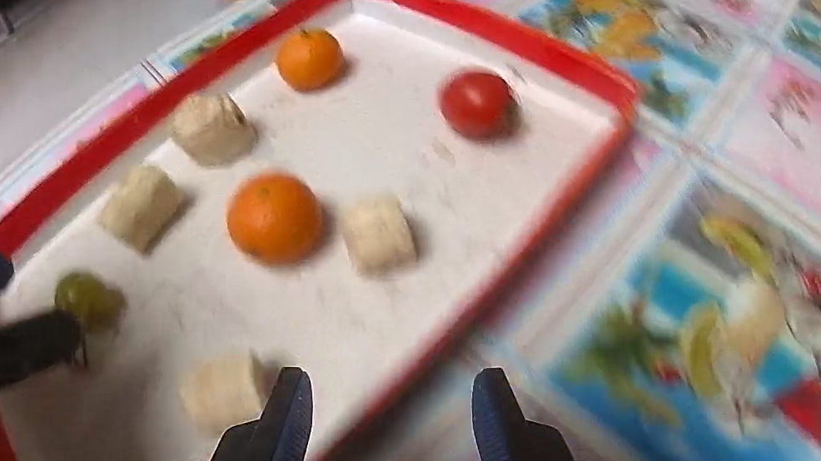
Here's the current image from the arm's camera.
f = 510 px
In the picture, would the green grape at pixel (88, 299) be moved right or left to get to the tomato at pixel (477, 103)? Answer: right
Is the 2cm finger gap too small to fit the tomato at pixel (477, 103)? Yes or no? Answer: yes
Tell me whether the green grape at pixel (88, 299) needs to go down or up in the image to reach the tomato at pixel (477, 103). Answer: up
